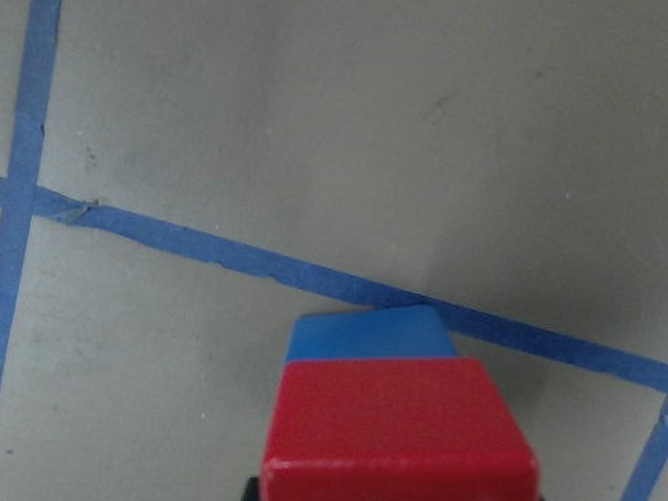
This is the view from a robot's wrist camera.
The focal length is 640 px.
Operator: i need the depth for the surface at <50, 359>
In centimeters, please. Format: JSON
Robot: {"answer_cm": 22.5}
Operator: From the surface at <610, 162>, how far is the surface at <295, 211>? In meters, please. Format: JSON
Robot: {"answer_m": 0.103}
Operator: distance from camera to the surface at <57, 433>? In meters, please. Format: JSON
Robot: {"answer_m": 0.231}
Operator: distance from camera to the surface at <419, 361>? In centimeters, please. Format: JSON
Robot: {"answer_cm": 15.6}
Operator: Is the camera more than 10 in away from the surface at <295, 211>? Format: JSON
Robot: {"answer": false}
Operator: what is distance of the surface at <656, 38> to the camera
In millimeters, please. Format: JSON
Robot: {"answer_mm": 198}
